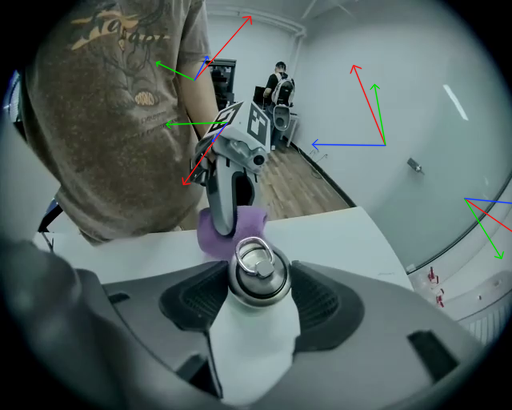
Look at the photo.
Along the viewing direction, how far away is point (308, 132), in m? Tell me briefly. Close to 2.27 meters.
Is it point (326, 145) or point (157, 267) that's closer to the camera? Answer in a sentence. Pretty sure it's point (157, 267).
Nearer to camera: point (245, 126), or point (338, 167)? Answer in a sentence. Point (245, 126) sits closer.
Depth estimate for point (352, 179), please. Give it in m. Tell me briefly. Roughly 1.53 meters.
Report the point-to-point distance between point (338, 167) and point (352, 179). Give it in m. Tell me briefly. Around 0.33 meters.
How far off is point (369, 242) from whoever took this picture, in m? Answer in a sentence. The depth is 0.28 meters.
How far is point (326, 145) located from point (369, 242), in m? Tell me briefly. ~2.20 meters
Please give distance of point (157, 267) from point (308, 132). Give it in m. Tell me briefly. Approximately 2.97 meters.
